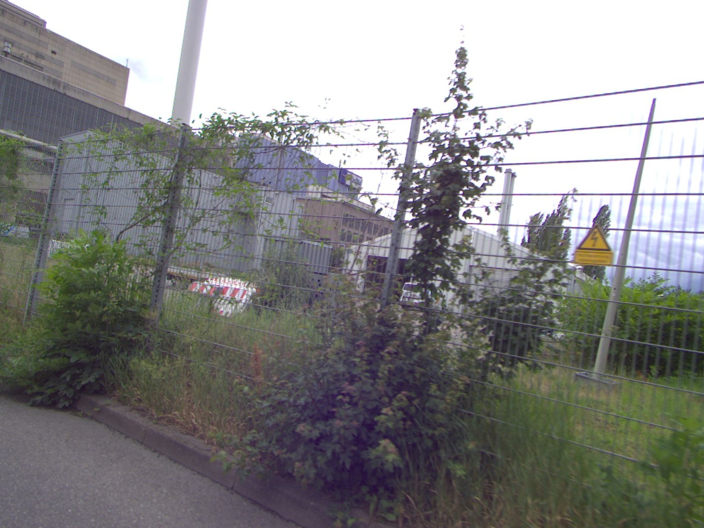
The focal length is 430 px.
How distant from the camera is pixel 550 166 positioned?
9.26ft

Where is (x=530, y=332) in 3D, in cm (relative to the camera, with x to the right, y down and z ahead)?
(116, 43, 286)

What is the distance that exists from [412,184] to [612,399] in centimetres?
585

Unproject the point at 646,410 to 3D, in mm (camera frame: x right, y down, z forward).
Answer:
(4134, 1978, 6217)

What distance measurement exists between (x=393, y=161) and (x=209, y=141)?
180 cm

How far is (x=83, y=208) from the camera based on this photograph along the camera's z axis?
517cm

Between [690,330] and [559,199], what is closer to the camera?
[559,199]

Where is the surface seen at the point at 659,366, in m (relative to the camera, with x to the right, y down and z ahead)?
(7.64, 2.46, 11.05)

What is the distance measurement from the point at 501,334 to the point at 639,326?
30.1 feet

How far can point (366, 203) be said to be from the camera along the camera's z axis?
3.11m

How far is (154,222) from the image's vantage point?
440cm

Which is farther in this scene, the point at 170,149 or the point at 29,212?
the point at 29,212

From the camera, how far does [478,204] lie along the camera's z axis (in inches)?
120

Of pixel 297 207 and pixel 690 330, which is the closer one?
pixel 297 207

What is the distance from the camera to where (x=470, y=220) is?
303 centimetres

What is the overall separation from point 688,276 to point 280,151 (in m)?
3.11

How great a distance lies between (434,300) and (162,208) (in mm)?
2967

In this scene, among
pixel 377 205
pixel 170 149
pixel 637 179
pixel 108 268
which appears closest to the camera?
pixel 637 179

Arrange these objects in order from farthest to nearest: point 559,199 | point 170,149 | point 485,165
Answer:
point 170,149, point 485,165, point 559,199

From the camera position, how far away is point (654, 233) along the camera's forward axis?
244cm

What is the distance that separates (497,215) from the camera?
9.84 feet

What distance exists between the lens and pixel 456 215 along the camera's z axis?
2990 millimetres

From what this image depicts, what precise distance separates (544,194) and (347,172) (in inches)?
58.9
